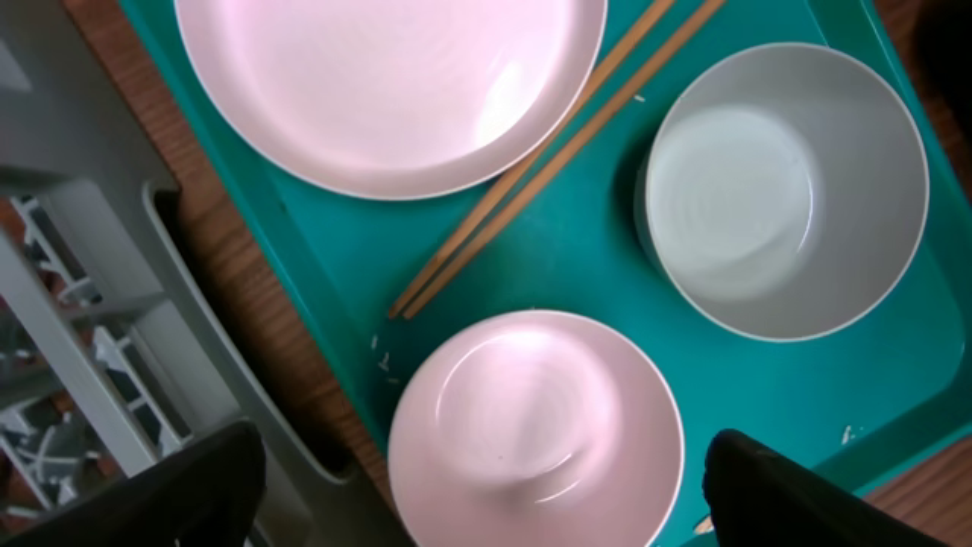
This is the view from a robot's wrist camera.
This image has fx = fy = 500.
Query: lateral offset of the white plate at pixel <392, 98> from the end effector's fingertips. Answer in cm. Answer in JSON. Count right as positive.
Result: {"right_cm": -4.3}
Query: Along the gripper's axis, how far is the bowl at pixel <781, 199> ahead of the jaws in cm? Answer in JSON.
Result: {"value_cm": 16.4}
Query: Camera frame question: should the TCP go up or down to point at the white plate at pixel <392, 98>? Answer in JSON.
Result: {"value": "up"}
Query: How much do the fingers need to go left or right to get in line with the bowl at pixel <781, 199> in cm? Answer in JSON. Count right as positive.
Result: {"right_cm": 14.6}
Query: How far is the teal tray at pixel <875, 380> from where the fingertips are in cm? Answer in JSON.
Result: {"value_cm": 25.8}
